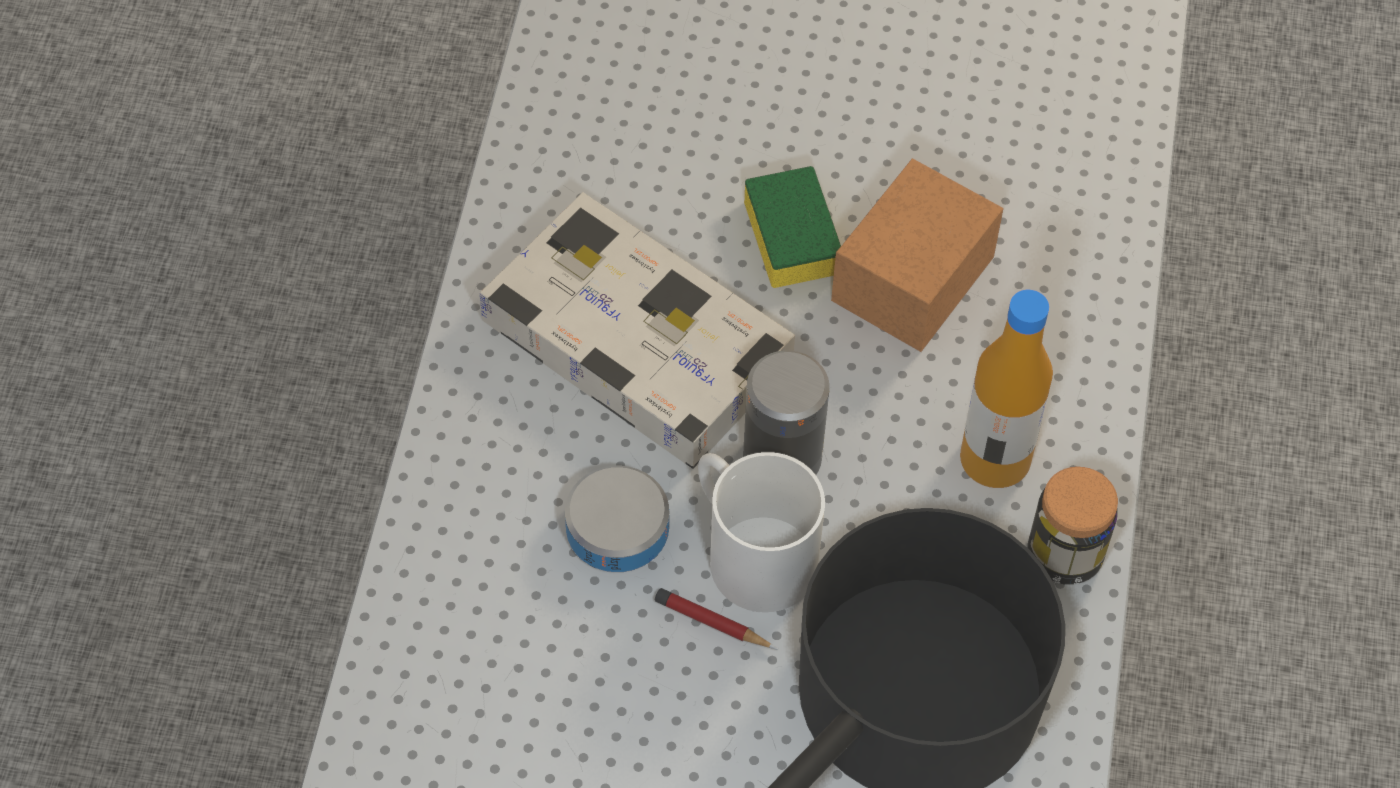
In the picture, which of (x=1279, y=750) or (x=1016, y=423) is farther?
(x=1279, y=750)

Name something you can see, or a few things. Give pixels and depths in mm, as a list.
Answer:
- jar (1074,524): 2009 mm
- mug (763,517): 2112 mm

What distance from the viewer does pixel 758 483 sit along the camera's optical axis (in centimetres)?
206.2

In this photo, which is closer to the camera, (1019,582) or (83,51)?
(1019,582)

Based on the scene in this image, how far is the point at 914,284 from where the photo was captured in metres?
2.147

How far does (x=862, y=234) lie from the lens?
217.3 centimetres

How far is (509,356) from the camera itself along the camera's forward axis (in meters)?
2.195

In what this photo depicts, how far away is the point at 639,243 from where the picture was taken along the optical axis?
220.3 cm

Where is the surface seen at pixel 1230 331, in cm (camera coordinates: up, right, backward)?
(7.5, 64.0, -308.9)

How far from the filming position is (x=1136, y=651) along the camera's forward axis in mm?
2865

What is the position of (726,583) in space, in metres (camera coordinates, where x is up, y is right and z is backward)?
(-0.152, 0.021, -2.056)

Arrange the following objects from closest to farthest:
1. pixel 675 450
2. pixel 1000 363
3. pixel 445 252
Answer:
pixel 1000 363 → pixel 675 450 → pixel 445 252

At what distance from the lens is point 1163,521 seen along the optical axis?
9.685ft

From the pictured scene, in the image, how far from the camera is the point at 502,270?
218.8cm

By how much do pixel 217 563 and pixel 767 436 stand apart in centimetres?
105.5

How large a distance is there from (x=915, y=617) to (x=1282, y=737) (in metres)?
0.903

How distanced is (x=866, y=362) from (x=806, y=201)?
0.156 meters

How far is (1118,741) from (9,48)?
1.651 meters
